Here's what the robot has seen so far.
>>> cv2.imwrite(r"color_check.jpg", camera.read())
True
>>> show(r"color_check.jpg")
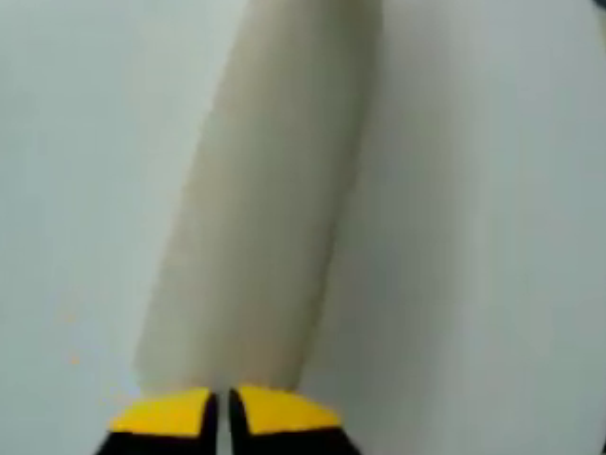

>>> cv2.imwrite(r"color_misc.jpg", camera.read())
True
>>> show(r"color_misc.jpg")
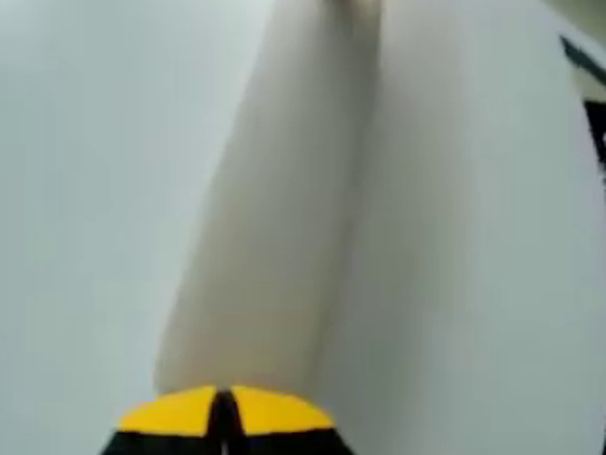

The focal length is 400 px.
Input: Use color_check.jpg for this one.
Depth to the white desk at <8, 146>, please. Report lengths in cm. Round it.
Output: 17
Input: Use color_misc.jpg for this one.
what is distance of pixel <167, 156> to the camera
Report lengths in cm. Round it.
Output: 18
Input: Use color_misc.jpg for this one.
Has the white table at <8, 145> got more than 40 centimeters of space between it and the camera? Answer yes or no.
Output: no
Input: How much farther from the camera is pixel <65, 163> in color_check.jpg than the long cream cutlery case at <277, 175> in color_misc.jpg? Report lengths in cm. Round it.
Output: 3
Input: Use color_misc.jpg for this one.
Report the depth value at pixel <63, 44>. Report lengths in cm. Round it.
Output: 19
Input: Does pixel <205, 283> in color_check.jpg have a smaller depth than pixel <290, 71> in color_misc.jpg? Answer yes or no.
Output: yes
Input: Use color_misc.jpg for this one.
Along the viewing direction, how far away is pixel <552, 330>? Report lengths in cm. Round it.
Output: 17
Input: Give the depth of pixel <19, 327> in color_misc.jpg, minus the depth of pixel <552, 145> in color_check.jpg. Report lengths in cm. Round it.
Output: -3
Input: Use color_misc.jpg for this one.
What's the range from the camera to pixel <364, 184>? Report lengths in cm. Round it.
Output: 18
